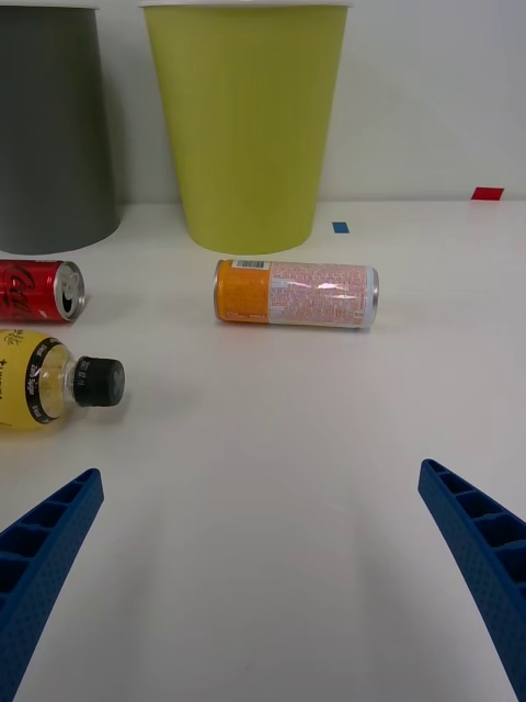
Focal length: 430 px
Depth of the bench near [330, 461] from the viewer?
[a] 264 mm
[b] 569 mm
[a]

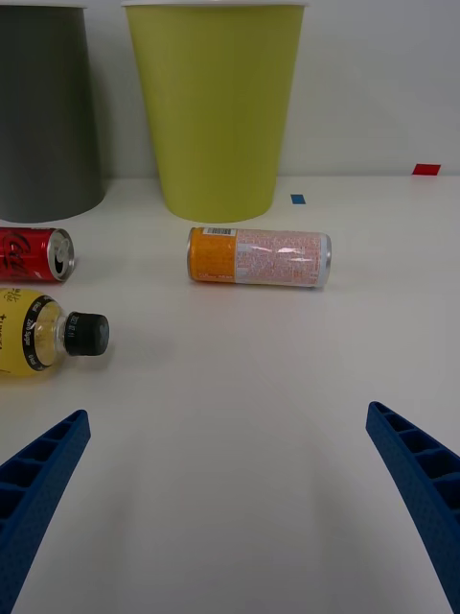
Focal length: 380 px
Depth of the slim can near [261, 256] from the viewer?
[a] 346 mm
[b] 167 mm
[a]

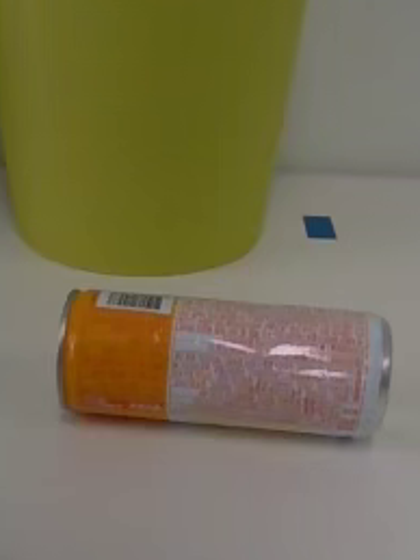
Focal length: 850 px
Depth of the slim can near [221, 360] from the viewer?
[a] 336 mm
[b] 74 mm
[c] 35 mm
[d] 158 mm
[a]

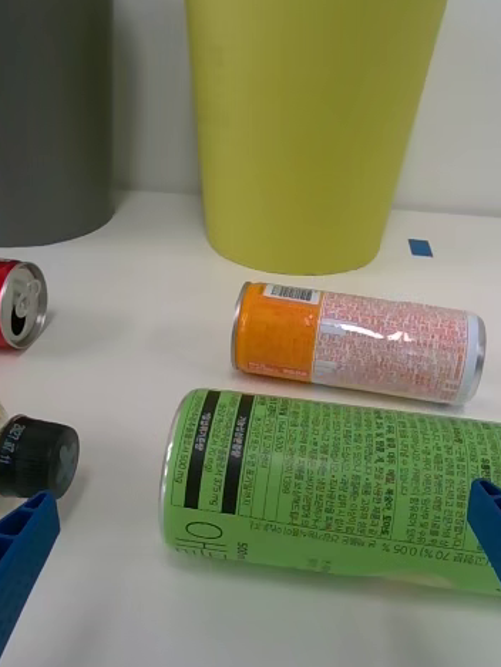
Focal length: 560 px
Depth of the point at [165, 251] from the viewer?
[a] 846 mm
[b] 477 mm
[b]

